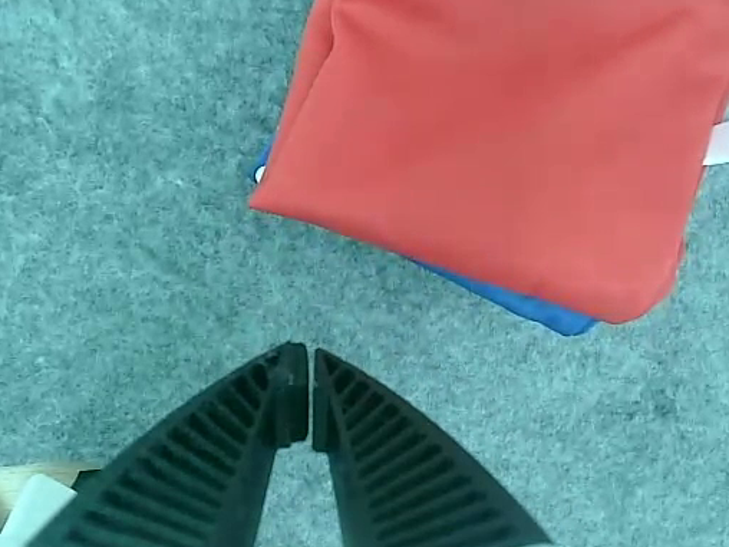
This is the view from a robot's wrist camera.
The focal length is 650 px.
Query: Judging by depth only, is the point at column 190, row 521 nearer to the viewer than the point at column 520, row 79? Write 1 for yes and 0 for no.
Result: 1
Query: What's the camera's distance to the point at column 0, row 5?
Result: approx. 22.4 cm
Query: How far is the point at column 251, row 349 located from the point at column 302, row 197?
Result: approx. 8.3 cm
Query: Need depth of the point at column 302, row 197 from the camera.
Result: approx. 21.1 cm
